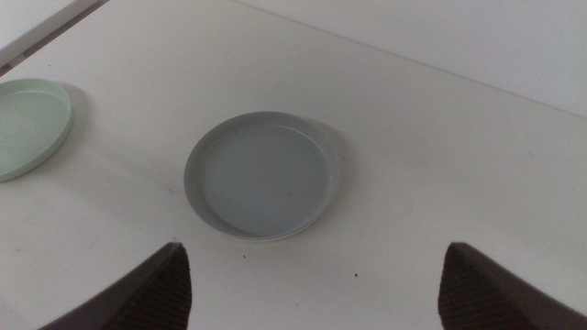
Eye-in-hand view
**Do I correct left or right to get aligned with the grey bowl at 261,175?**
left

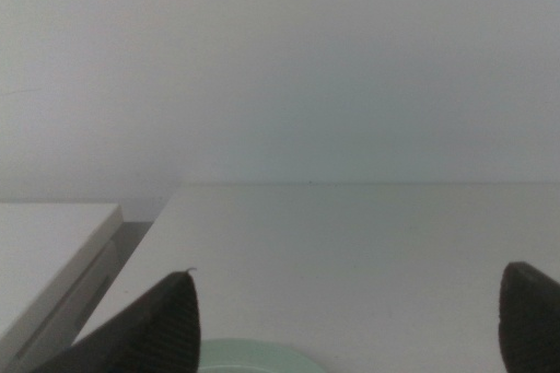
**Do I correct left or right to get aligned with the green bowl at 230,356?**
left

